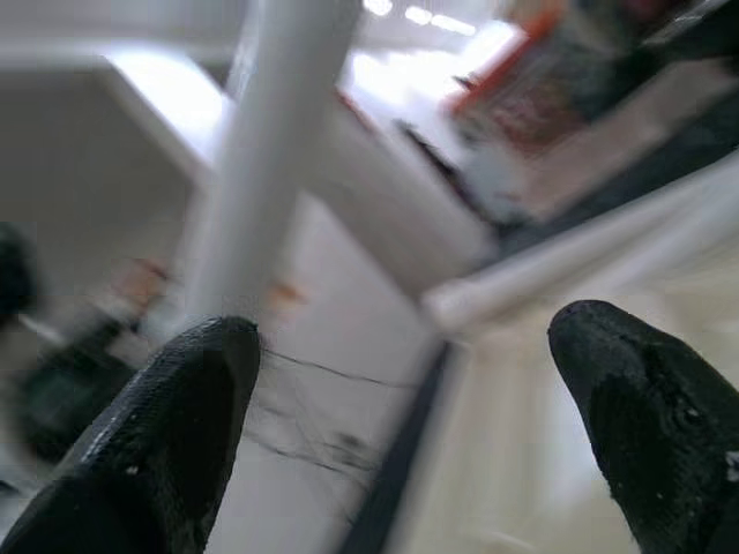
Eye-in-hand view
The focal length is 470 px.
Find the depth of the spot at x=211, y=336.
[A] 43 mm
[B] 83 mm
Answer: [B]
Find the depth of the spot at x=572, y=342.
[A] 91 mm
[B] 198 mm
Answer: [A]
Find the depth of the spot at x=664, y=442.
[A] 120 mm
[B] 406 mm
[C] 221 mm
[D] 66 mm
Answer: [D]
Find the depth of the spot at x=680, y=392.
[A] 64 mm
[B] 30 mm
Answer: [A]
